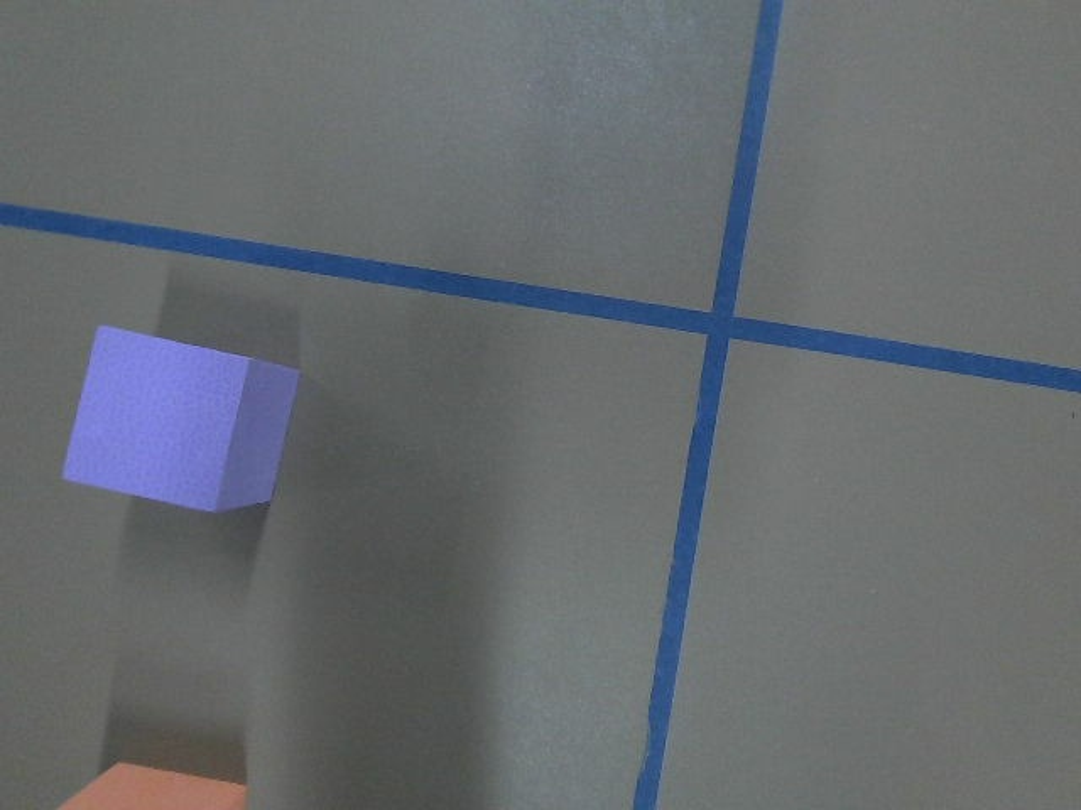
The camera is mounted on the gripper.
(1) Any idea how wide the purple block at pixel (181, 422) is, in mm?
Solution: About 80 millimetres across.
